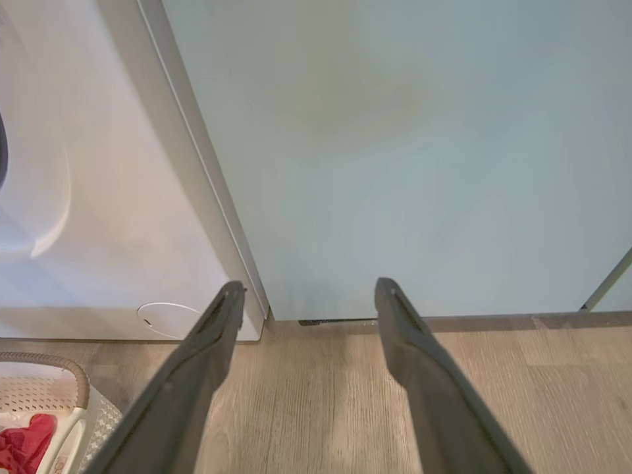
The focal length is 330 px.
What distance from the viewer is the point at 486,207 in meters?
0.30

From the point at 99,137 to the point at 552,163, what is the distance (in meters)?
0.37

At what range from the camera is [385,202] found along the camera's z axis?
0.30m

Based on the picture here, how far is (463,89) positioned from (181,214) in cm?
25.8

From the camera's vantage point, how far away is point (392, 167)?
26.9 cm

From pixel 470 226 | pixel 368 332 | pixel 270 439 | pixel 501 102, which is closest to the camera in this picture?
pixel 501 102

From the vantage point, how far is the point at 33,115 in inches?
9.78

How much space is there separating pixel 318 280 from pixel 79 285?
313mm

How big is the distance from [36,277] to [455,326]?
0.61m

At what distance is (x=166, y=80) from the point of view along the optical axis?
224mm

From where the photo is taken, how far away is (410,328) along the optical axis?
7.7 centimetres

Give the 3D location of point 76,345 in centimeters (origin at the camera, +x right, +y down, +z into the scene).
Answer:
(-42.5, 19.4, 54.1)

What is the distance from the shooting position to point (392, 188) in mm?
284

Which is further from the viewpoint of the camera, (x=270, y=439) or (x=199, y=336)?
(x=270, y=439)

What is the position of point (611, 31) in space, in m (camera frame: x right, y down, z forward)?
(0.186, -0.130, 0.195)

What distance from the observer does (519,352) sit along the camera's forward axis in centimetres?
48.4

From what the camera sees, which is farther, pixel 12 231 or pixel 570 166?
pixel 12 231
